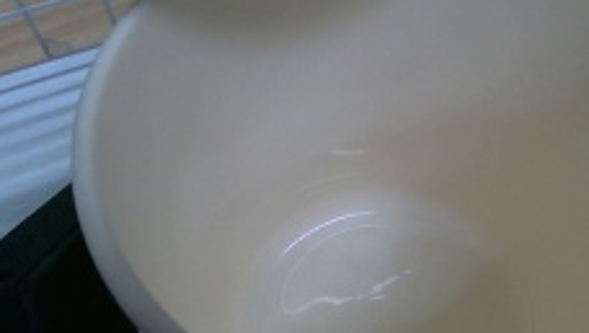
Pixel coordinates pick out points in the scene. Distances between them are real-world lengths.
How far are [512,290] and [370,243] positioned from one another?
3.2 centimetres

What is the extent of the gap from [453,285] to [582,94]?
49 millimetres

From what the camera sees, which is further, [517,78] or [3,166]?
[3,166]

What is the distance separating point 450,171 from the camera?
0.120 metres

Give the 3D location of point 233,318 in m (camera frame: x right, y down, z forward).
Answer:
(-0.012, 0.030, 0.111)

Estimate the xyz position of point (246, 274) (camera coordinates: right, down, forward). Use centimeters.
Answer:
(-0.9, 2.2, 11.6)

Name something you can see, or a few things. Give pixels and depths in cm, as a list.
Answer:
- cream paper cup (422, 169): 12.4 cm

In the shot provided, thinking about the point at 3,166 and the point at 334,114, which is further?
the point at 3,166

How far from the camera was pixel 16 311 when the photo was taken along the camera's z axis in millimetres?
64

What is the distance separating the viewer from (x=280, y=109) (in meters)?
0.105

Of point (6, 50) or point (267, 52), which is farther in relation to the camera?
point (6, 50)

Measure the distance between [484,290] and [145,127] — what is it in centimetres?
7.6

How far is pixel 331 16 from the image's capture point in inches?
3.82

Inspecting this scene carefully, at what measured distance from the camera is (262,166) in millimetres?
110

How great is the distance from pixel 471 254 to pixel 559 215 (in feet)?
0.089

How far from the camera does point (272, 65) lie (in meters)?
0.099

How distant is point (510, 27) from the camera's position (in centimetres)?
9.4

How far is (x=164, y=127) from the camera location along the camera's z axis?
3.33 inches
